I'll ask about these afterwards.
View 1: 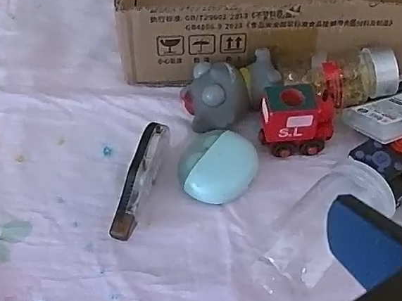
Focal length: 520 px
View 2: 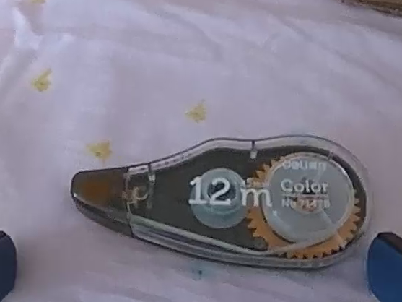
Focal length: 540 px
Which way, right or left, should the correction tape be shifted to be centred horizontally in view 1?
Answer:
right
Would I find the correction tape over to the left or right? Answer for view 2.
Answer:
right
